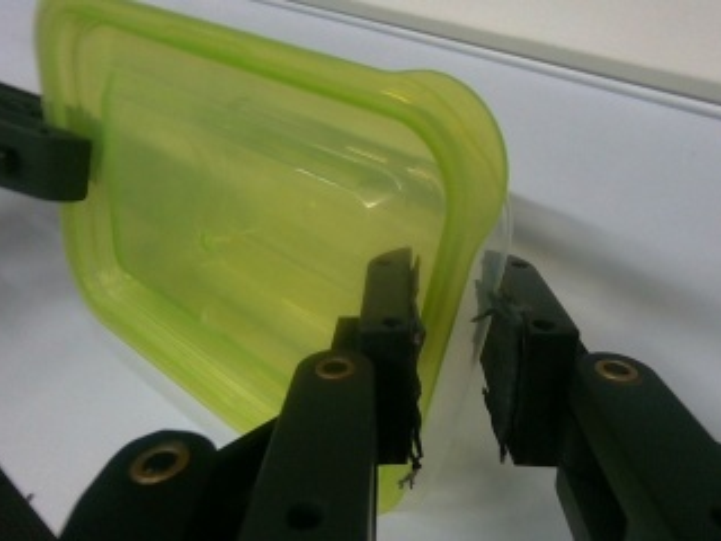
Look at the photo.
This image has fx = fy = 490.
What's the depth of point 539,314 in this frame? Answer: 78 mm.
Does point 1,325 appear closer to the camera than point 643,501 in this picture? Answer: Nope.
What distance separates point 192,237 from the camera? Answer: 181 mm.
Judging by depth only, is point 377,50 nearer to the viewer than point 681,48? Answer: Nope.
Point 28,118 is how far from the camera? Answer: 167 mm.
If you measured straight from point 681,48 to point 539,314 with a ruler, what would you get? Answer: 161 mm.
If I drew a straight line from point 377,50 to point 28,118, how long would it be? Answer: 152 mm.
